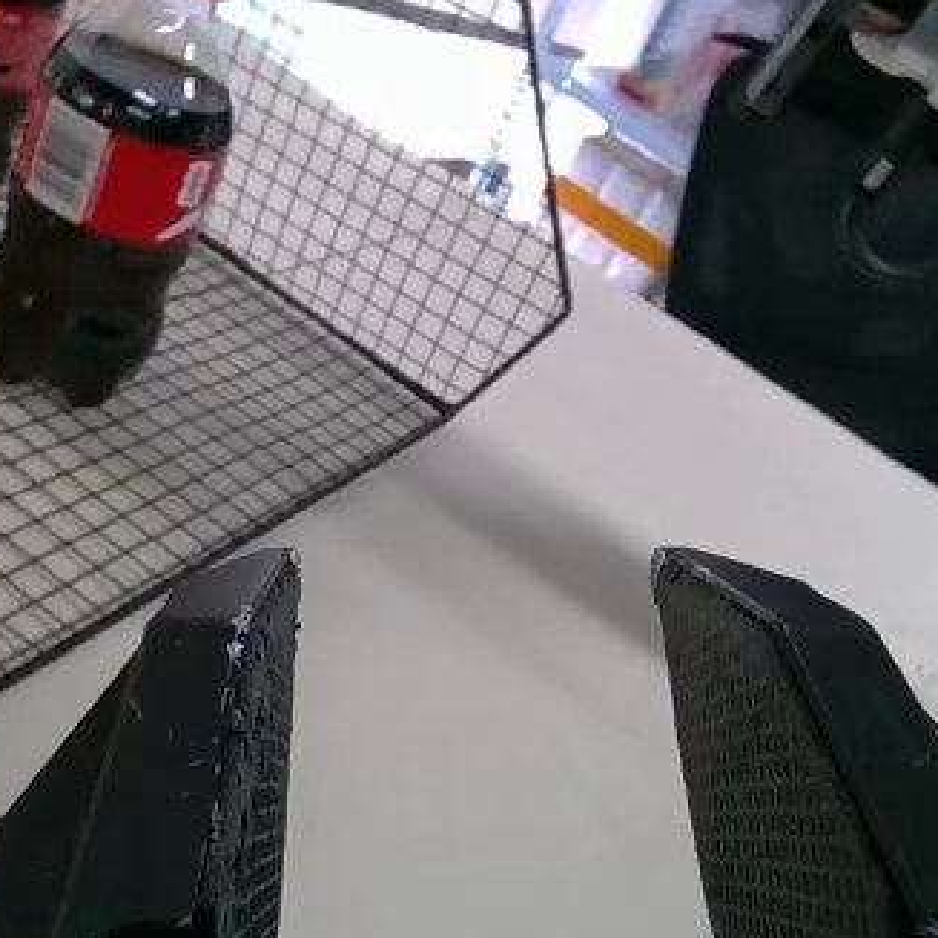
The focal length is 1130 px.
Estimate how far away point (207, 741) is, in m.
0.069
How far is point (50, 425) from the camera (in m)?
0.363
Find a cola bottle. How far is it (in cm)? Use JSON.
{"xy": [127, 136], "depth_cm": 32.1}
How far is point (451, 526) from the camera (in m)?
0.420
